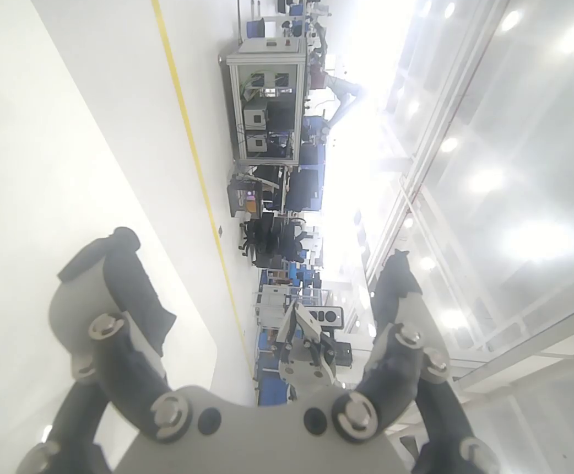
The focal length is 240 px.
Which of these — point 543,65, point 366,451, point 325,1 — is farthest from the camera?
point 325,1

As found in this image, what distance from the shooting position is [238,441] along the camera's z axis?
0.191 ft

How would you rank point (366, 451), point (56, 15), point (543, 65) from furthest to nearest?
point (543, 65), point (56, 15), point (366, 451)

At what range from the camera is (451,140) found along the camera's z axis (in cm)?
517.4

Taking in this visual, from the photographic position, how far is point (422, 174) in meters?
5.85

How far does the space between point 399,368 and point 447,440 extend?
0.02m

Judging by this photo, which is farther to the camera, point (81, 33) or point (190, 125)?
point (190, 125)

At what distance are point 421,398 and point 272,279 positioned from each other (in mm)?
6315

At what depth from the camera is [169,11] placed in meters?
1.56

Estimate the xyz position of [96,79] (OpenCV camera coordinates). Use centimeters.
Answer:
(-85.1, -69.4, 105.0)

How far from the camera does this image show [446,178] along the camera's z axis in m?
5.24

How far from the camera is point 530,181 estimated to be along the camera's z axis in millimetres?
3514

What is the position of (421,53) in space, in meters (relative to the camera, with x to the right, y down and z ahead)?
(3.008, -4.153, 6.039)

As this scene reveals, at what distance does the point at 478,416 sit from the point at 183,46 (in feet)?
21.92

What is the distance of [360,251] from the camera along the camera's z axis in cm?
714.9

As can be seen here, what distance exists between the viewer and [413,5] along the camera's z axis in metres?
6.00

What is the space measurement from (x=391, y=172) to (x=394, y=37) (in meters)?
3.15

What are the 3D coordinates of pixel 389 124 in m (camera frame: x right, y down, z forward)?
(2.620, -2.912, 6.811)

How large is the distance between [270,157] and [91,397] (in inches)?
136.40

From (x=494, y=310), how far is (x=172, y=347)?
5216mm

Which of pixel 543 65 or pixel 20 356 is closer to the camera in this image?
pixel 20 356

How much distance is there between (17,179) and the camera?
0.798 ft

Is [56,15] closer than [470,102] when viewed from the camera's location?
Yes
